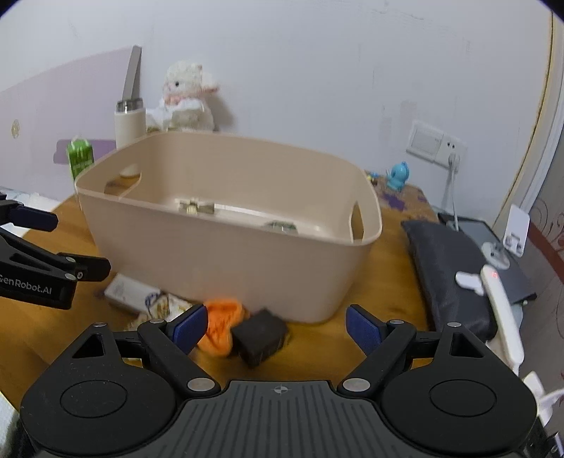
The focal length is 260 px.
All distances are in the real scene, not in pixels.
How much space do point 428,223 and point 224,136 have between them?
1.095 ft

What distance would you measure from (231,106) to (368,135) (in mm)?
369

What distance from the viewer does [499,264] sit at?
480mm

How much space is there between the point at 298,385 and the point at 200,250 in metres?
0.16

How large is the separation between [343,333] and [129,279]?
0.769ft

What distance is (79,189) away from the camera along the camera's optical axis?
187 millimetres

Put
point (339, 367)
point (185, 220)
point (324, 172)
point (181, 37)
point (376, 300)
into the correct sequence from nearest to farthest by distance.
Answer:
point (185, 220)
point (339, 367)
point (376, 300)
point (324, 172)
point (181, 37)

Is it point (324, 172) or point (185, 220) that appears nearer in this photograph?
point (185, 220)

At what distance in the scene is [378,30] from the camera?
434 millimetres

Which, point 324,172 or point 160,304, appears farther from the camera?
point 324,172

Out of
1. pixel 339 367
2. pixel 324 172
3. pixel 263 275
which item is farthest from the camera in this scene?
pixel 324 172

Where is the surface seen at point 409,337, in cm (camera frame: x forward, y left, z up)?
(8.0, -4.5, -3.1)

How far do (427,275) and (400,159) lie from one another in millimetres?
438

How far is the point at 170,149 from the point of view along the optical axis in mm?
349

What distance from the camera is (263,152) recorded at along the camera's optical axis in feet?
1.14

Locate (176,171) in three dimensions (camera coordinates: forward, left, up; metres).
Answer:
(0.372, 0.158, 0.115)

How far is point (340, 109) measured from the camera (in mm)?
583

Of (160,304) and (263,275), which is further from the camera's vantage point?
(160,304)

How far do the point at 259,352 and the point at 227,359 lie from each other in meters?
0.04

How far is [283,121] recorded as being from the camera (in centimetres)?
63.0

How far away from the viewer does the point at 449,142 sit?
555mm

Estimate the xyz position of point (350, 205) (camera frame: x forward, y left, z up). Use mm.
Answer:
(320, -89, 52)

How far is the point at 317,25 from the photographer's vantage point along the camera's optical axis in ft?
1.50
